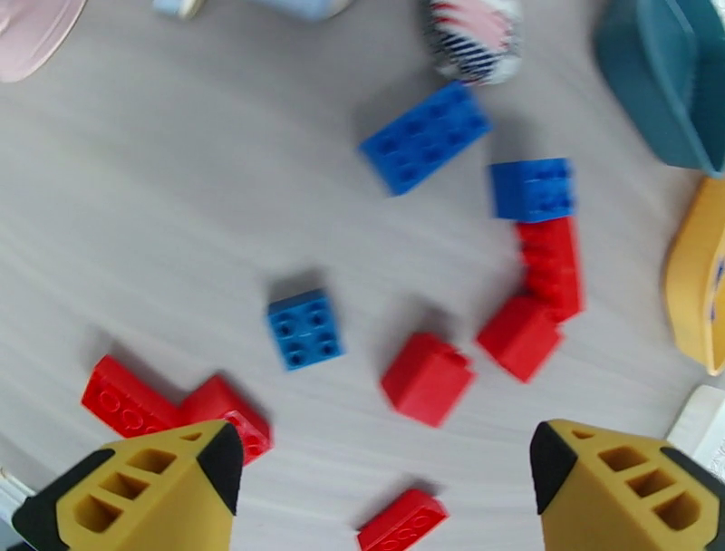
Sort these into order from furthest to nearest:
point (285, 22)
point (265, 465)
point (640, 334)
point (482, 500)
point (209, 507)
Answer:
point (640, 334) > point (482, 500) > point (265, 465) > point (285, 22) > point (209, 507)

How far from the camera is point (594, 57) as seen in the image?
0.220 meters

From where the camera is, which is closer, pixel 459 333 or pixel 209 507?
pixel 209 507

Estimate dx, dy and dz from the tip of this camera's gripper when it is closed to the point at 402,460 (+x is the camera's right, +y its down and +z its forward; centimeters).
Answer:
(1.8, 7.8, 14.2)

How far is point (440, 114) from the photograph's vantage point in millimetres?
175

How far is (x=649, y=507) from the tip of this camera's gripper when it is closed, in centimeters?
6.8

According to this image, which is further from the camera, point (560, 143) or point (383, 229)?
point (560, 143)

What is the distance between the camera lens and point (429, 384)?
0.189 meters

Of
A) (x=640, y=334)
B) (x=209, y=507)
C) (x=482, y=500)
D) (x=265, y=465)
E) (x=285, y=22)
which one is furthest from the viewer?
(x=640, y=334)

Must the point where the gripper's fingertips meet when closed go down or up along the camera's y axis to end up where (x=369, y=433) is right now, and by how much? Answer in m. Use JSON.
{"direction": "down", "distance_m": 0.052}

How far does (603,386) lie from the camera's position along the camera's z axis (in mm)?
279

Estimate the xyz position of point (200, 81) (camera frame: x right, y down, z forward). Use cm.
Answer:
(-8.8, -9.8, 16.1)

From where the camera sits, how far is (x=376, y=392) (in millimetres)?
217

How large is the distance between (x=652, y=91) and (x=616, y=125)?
6.8 centimetres

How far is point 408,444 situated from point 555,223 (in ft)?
0.539

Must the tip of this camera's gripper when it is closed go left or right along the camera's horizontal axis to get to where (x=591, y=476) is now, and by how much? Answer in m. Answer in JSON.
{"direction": "right", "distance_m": 0.043}

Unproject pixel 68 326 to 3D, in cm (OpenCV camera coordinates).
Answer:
(-17.4, 3.1, 16.0)

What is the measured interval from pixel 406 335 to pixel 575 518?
6.19 inches

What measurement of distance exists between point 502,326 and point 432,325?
0.042m

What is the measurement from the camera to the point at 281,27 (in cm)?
16.6

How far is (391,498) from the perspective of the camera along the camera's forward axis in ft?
0.775

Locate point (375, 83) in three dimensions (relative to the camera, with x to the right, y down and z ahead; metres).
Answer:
(0.002, -0.100, 0.185)

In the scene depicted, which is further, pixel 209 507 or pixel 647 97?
pixel 647 97

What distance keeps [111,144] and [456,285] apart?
0.210 m

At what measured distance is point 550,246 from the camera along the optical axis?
196mm

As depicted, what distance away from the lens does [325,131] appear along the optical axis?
18.4 centimetres

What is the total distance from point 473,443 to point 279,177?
0.712 ft
